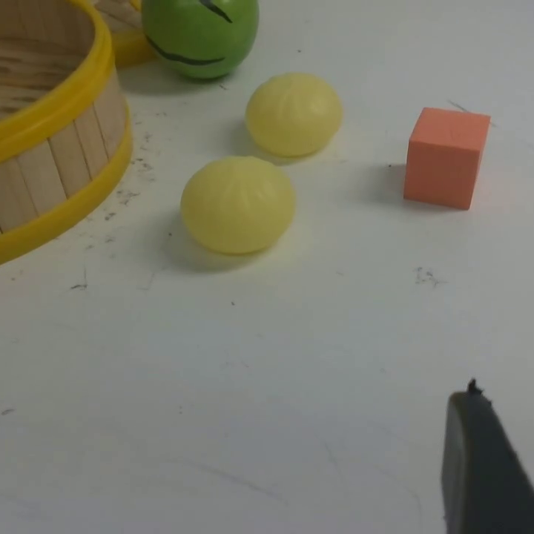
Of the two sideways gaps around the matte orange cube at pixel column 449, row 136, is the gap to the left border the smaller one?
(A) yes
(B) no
B
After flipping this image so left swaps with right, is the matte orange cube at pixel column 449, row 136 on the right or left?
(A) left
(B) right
A
